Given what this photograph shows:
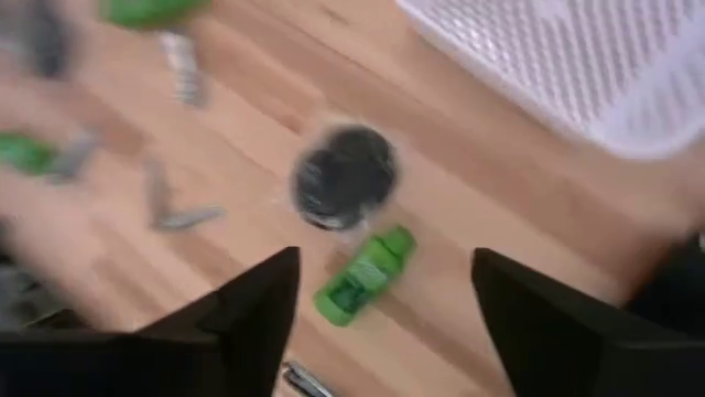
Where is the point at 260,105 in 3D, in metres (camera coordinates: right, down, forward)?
(-0.083, -0.087, 0.324)

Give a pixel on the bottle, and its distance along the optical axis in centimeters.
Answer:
[364, 274], 28.6 centimeters

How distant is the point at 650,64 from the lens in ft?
0.769

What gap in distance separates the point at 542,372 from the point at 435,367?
253mm

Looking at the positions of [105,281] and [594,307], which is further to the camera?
[105,281]

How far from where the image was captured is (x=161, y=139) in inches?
14.14

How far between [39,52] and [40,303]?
284 millimetres

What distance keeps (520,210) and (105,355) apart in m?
0.279

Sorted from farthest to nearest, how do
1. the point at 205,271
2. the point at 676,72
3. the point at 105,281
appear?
the point at 105,281 > the point at 205,271 > the point at 676,72

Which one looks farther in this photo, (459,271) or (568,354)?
(459,271)

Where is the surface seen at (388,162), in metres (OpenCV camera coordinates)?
(0.030, -0.031, 0.292)

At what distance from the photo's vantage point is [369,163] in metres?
0.297

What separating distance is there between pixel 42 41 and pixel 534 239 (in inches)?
21.18

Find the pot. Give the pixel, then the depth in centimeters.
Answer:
(344, 174), 30.4 centimeters

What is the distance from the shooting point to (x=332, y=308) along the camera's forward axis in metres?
0.296

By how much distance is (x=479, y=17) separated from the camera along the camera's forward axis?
260 millimetres

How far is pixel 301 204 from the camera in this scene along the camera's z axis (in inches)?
12.59

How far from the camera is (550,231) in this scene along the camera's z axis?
26.4cm

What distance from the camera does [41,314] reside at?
1.289 ft
